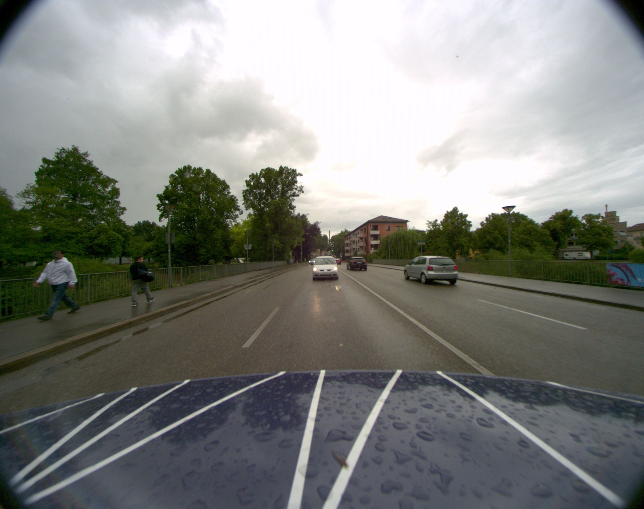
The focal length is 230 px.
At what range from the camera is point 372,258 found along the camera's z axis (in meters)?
50.8

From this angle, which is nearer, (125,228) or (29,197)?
(29,197)

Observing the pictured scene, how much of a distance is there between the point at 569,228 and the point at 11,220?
379 feet

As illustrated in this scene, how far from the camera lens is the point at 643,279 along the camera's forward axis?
7980mm

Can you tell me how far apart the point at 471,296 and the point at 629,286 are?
223 inches

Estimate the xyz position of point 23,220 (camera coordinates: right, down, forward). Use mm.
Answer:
(-50516, -6088, 38062)

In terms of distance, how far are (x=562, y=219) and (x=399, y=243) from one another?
4437cm

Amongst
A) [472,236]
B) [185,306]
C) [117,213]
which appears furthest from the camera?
[117,213]

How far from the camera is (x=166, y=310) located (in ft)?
22.8

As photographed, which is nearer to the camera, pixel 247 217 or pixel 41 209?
pixel 41 209

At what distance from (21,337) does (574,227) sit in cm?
9398

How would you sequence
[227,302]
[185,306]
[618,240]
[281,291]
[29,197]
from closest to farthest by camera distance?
[185,306]
[227,302]
[281,291]
[29,197]
[618,240]

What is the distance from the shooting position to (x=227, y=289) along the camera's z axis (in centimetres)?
1136

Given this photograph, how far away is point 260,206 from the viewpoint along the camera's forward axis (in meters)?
50.3

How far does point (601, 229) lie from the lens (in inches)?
2222

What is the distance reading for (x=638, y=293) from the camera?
8.05m

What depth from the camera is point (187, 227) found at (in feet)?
138

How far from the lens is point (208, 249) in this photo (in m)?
43.0

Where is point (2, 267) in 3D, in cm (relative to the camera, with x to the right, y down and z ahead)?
(-6136, 200, 4327)

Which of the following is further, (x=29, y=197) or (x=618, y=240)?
(x=618, y=240)

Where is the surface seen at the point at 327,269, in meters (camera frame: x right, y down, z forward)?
(0.29, 0.78, 14.29)

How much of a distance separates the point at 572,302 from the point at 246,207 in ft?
154

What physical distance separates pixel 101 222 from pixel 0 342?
229 feet
